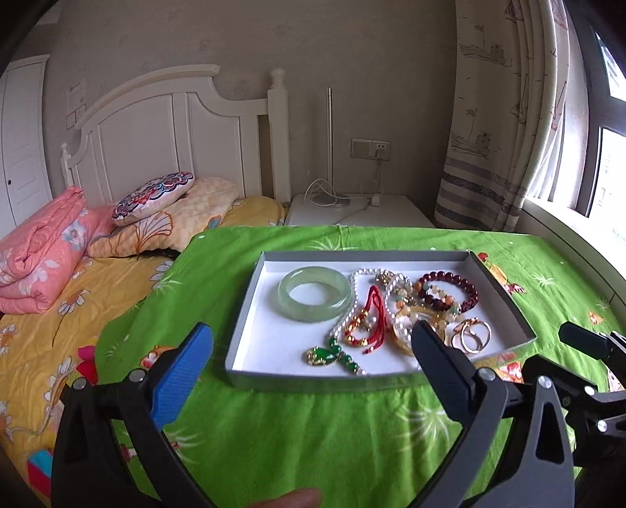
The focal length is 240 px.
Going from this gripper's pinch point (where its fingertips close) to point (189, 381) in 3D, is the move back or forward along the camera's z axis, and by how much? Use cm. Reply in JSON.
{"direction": "back", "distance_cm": 5.2}

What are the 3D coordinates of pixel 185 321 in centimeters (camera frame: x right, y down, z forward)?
(-13.9, 7.1, 23.3)

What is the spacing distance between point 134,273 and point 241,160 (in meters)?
0.631

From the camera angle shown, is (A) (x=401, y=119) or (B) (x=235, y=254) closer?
(B) (x=235, y=254)

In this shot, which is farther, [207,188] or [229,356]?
[207,188]

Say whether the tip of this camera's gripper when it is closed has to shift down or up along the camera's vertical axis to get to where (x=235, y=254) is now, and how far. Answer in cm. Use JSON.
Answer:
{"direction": "up", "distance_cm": 3.8}

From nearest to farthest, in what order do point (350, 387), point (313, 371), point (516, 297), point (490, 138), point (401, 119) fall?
1. point (350, 387)
2. point (313, 371)
3. point (516, 297)
4. point (490, 138)
5. point (401, 119)

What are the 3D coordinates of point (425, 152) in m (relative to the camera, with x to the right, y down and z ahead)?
(0.511, -0.470, 0.928)

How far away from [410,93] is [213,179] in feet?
3.022

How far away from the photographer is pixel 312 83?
2.616 feet

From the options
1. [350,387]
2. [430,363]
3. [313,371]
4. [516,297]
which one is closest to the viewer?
[430,363]

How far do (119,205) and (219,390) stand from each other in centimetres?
90.1

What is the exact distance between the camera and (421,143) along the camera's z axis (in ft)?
2.975

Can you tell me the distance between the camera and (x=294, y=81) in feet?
2.597

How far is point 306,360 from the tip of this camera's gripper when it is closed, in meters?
0.087

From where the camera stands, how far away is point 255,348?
0.206 meters

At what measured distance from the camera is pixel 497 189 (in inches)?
23.81

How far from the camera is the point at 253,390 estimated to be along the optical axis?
0.170 m

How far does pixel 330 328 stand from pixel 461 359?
16.4cm

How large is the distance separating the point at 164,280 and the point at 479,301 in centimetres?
41.9

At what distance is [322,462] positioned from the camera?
0.121m

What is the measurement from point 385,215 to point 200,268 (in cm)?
68.4

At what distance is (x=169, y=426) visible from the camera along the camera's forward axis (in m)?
0.132

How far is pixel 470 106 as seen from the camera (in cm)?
56.4

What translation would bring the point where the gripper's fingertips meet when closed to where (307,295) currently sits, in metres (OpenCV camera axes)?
(-0.005, 0.009, 0.140)

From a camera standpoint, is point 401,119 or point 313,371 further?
point 401,119

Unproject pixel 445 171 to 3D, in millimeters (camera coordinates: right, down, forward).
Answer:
(492, -318, 754)
